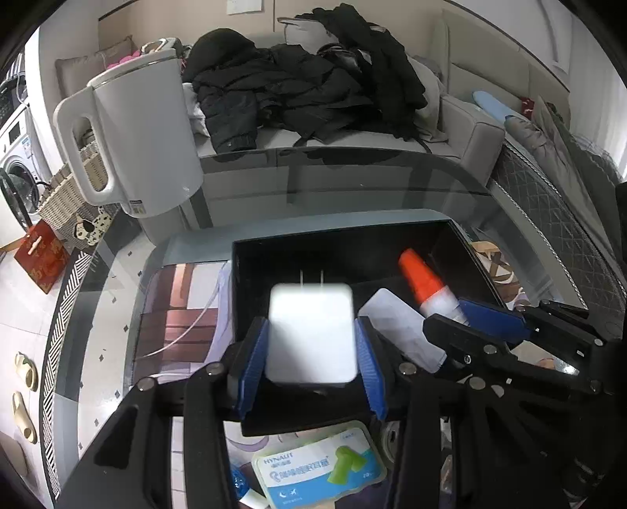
Between the spot at (x=425, y=195) and the spot at (x=283, y=237), the one that comes first in depth is the spot at (x=283, y=237).
In terms of distance to the camera, between the spot at (x=341, y=336) and the spot at (x=426, y=70) the larger belongs to the spot at (x=426, y=70).
Measured point to point, the spot at (x=425, y=195) and the spot at (x=182, y=228) are 0.355 m apart.
The camera depth at the spot at (x=213, y=390) is 0.065 m.
In camera coordinates, the spot at (x=299, y=314) has a depth of 0.123 m.
The image puts the spot at (x=182, y=228) at a depth of 0.269 m.
